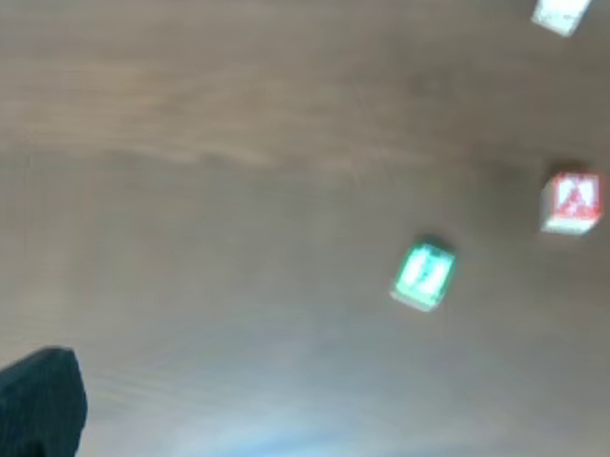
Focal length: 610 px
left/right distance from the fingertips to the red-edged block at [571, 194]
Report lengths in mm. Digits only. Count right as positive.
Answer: 145
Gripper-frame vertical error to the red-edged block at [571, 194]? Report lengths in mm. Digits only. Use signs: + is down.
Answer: 123
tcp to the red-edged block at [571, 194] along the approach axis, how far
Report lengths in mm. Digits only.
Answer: 285
